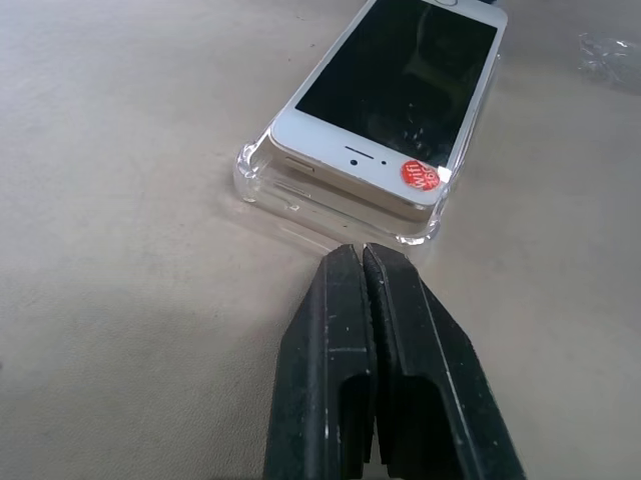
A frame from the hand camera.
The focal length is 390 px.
If I'm looking through this camera, how far away is the small red sticker? Answer: 107 millimeters
What's the grasp width for the small red sticker? Answer: 11 millimeters
